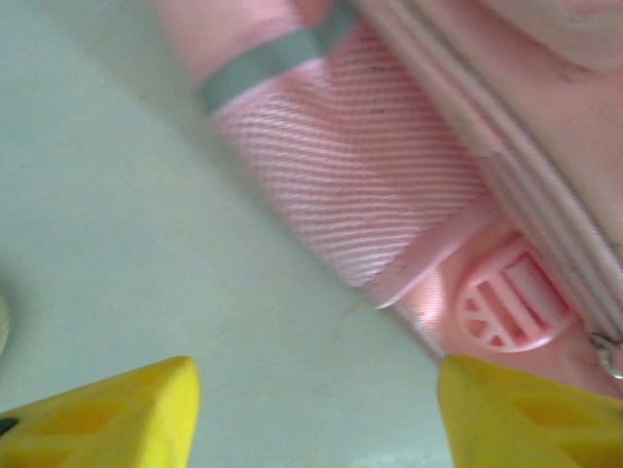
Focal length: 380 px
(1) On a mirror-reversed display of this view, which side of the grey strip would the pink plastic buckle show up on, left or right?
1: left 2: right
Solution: 1: left
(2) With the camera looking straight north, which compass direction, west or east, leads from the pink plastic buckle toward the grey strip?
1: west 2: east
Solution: 1: west
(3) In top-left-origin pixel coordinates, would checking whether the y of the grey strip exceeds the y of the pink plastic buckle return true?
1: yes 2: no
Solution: 2: no
